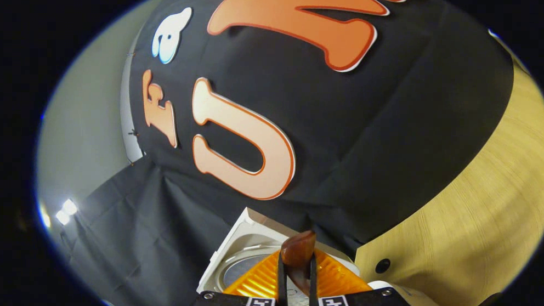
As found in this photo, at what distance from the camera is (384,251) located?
0.397 meters

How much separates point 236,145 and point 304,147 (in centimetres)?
15.6

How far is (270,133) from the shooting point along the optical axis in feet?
1.104

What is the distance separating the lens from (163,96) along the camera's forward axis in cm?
42.5

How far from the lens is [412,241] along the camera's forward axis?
32.4 centimetres

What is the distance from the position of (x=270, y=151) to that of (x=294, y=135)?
0.068 meters

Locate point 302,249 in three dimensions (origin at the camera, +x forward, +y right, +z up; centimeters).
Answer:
(9.3, 1.8, -6.8)

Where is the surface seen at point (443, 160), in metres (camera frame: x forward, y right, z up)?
(0.238, 0.355, -0.004)

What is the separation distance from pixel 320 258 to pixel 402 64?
1.016 ft

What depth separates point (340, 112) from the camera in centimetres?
26.8

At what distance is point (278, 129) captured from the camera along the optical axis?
32.2 cm

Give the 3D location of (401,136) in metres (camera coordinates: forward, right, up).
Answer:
(0.252, 0.227, 0.040)

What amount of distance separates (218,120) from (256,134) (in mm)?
97

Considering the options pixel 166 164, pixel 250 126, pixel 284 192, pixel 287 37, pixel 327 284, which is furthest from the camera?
pixel 166 164

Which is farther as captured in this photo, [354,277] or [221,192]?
[221,192]

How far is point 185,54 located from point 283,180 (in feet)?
1.379

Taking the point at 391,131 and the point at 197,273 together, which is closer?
the point at 391,131

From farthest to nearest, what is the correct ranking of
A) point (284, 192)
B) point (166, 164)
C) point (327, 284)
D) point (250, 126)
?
point (166, 164), point (284, 192), point (250, 126), point (327, 284)

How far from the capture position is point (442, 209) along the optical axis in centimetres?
28.0

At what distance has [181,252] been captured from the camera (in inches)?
26.63

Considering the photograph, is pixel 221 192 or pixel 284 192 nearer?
pixel 284 192

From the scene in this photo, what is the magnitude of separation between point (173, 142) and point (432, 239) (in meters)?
0.841

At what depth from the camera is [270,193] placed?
43.2cm
